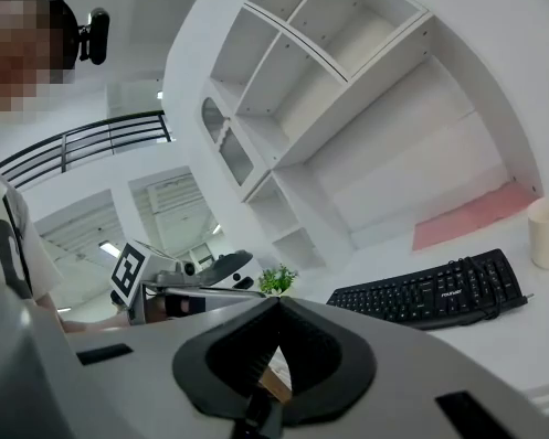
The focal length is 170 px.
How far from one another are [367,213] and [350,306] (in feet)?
1.41

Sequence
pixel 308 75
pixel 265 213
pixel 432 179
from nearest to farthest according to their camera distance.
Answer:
1. pixel 432 179
2. pixel 308 75
3. pixel 265 213

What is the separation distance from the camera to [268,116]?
2.622 feet

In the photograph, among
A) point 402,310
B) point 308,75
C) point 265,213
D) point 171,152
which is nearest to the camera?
point 402,310

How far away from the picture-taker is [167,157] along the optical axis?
199.4 cm

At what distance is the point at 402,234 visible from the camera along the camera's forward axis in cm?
56.1

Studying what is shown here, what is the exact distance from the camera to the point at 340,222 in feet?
2.49

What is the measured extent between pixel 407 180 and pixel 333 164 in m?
0.31

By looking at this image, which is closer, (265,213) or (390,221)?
(390,221)

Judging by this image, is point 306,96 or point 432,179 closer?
point 432,179

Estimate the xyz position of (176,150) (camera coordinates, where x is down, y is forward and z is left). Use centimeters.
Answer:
(-94.8, 202.1, 135.7)

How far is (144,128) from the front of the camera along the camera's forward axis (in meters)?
2.15

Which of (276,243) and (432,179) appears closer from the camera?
(432,179)

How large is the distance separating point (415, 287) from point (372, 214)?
0.42m

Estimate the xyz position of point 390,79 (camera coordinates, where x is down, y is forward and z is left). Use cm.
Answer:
(-44.8, 37.1, -36.8)

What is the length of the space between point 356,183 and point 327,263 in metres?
0.35

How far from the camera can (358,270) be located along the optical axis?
548mm

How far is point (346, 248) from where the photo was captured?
2.314ft

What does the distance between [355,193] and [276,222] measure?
433mm

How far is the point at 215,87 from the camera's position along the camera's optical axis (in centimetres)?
68.3

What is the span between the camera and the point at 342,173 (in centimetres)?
67.9

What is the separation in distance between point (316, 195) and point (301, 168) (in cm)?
15.3

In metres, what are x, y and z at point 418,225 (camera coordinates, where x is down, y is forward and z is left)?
(0.023, 0.500, -0.528)
